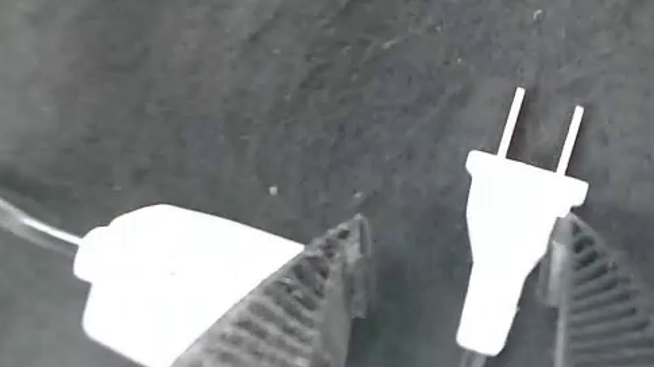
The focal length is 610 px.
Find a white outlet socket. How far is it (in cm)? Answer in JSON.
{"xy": [174, 281], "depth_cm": 12.6}
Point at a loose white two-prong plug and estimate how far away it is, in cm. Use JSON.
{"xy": [511, 235], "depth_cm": 12.6}
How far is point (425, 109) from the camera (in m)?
0.131
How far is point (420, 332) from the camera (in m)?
0.136
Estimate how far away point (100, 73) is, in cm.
13.9
